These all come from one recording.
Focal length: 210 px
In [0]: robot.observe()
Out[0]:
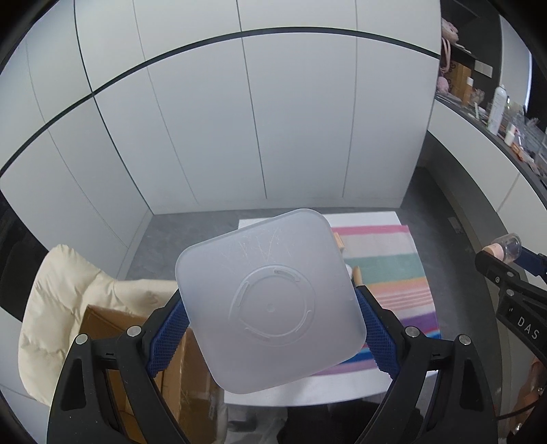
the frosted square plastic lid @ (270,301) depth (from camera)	96 mm
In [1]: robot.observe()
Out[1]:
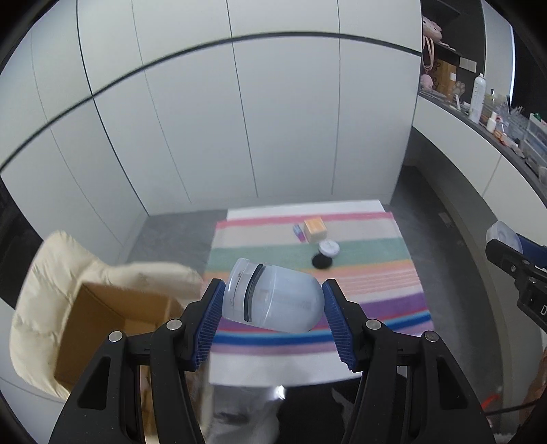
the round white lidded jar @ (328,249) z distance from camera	553 mm
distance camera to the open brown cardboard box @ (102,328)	392 mm
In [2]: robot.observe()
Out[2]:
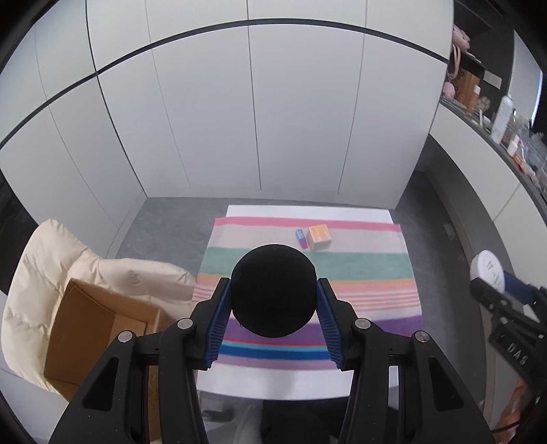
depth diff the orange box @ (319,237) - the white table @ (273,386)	178 mm
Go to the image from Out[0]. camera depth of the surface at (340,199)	1251 mm
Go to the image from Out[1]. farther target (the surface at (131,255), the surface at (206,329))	The surface at (131,255)
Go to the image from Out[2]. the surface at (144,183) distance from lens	1306 mm
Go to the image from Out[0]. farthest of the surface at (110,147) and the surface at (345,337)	The surface at (110,147)
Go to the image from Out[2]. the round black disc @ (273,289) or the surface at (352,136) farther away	The surface at (352,136)
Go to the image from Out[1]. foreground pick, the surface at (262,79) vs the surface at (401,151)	The surface at (262,79)
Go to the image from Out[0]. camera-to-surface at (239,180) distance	1192 mm
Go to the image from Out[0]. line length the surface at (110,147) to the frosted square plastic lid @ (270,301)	1407 mm
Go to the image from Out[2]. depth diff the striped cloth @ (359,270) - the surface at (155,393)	290 mm
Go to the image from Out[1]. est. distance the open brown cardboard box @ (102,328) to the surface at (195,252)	817 mm
